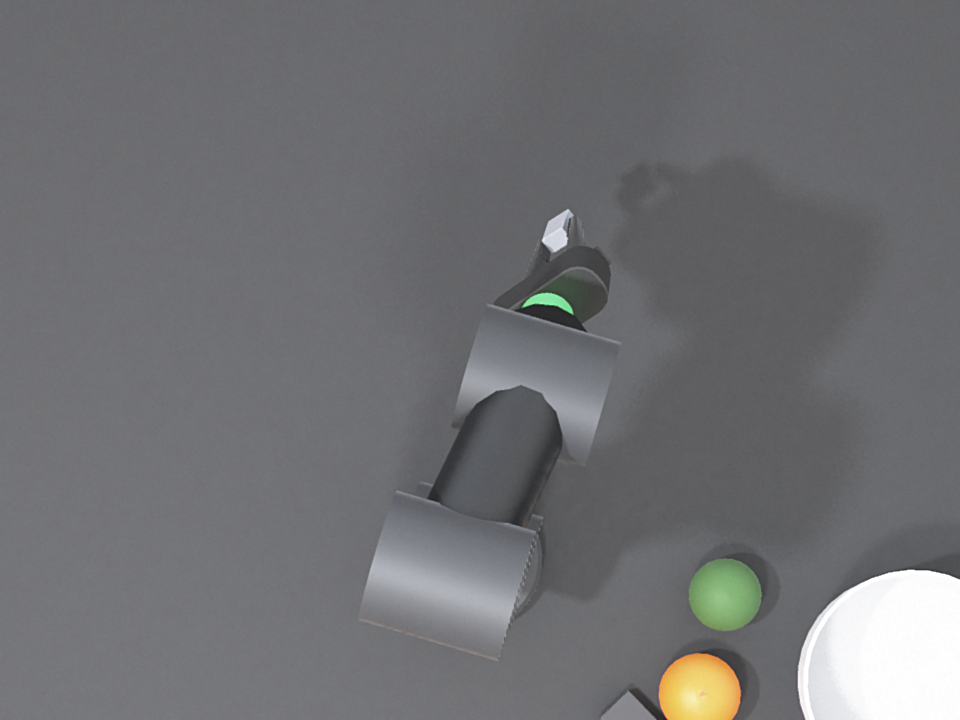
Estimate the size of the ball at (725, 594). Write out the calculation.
Physical size ≈ 6.5 cm
Opposite edges: (725, 559), (725, 630)
Apparent size = 630 - 559 = 71 px
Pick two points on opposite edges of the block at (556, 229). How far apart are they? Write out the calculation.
Physical size ≈ 3.7 cm
Opposite edges: (551, 252), (561, 213)
Apparent size = sqrt((561 - 551)^2 + (252 - 213)^2) = 40 px
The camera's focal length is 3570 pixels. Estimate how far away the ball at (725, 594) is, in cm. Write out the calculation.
Depth = focal length * physical size / apparent size = 3570 * 6.5 / 71 = 326.8 cm
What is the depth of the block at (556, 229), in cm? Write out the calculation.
Depth = focal length * physical size / apparent size = 3570 * 3.7 / 40 = 330.2 cm
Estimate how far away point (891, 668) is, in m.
3.309
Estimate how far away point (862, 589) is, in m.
3.314
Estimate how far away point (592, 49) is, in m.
3.358
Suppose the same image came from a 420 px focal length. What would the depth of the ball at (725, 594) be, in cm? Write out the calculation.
Depth = focal length * physical size / apparent size = 420 * 6.5 / 71 = 38.5 cm
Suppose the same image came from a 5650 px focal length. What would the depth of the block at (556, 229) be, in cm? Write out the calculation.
Depth = focal length * physical size / apparent size = 5650 * 3.7 / 40 = 522.6 cm
